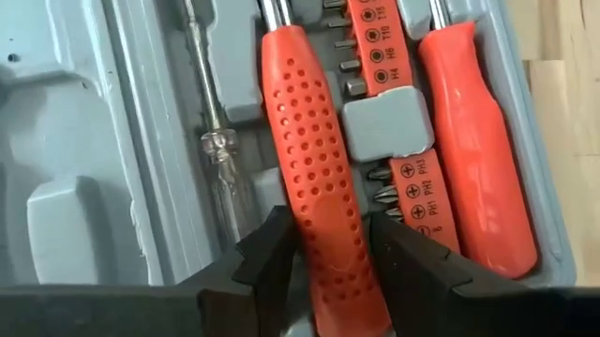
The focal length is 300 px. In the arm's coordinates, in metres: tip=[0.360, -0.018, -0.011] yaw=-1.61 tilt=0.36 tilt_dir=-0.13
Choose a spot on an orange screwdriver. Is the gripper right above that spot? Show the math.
Orange screwdriver: pixel (473, 160)
Going straight down, the gripper lands at: (330, 224)
Gap right in the picture ≈ 0.043 m
Gap up in the picture ≈ 0.023 m
Picture right, in the arm's axes = (cos(yaw), sin(yaw)) = (cos(-1.61), sin(-1.61)) = (-0.039, -0.999)
Picture up, in the arm's axes = (-sin(yaw), cos(yaw)) = (0.999, -0.039)
Move = gap right × picture right + gap up × picture up = 0.043 × (-0.039, -0.999) + 0.023 × (0.999, -0.039) = (0.021, -0.044) m
Goal = tip + move = (0.360, -0.018) + (0.021, -0.044) = (0.381, -0.062) m
Distance to move = √(0.021² + (-0.044)²) = 0.049 m
Lined up (within 0.02 m)? 0.049 ≥ 0.02, so no
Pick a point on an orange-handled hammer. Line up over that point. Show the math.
Orange-handled hammer: pixel (314, 140)
Going straight down, the gripper lands at: (330, 224)
Gap right in the picture ≈ -0.007 m
Gap up in the picture ≈ 0.029 m
Picture right, in the arm's axes = (cos(yaw), sin(yaw)) = (cos(-1.61), sin(-1.61)) = (-0.039, -0.999)
Picture up, in the arm's axes = (-sin(yaw), cos(yaw)) = (0.999, -0.039)
Move = gap right × picture right + gap up × picture up = -0.007 × (-0.039, -0.999) + 0.029 × (0.999, -0.039) = (0.029, 0.006) m
Goal = tip + move = (0.360, -0.018) + (0.029, 0.006) = (0.389, -0.012) m
Distance to move = √(0.029² + 0.006²) = 0.030 m
Lined up before the move (within 0.02 m)? 0.030 ≥ 0.02, so no
